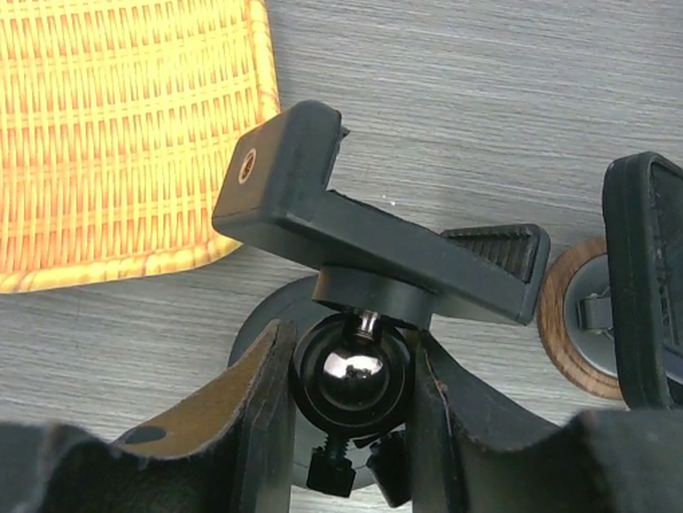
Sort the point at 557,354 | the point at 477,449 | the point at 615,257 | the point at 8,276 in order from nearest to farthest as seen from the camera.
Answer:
the point at 477,449 → the point at 615,257 → the point at 8,276 → the point at 557,354

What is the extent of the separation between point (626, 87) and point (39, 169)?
0.349 m

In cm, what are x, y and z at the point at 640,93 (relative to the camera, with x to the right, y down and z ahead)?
(18.8, -10.3, 32.4)

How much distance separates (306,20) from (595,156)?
19.5 cm

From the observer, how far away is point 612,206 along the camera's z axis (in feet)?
0.459

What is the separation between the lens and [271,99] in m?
0.287

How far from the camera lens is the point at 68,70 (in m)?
0.304

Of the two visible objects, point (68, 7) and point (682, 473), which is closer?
point (682, 473)

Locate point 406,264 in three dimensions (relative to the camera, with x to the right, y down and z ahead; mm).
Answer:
(13, 2, 105)

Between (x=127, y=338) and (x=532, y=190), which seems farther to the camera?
(x=532, y=190)

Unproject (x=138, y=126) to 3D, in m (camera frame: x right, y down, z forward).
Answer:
(-0.113, -0.072, 0.299)

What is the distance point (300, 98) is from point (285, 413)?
0.236 metres

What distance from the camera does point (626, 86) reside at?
1.066ft

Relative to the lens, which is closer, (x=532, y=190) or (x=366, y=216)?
(x=366, y=216)

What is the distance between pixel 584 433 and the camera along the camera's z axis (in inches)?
1.46

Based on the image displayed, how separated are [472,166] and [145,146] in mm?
186

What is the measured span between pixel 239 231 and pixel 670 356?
0.115 metres

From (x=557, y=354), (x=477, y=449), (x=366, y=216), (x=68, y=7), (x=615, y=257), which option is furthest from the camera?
(x=68, y=7)

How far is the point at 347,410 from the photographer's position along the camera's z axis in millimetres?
114

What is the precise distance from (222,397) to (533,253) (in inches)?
3.05

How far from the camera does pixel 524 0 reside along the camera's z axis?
33.6cm

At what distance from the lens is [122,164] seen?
29.3 cm

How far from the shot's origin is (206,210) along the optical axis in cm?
28.0
